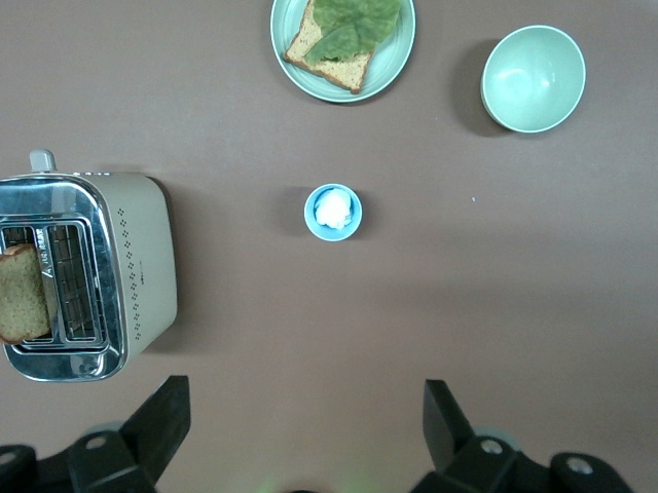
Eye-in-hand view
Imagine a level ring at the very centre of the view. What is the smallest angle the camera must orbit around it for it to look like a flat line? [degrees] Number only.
80
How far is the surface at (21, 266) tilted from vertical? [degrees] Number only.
23
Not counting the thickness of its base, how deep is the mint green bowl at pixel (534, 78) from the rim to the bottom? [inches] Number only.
1.7
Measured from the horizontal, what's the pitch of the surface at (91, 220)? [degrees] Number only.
14
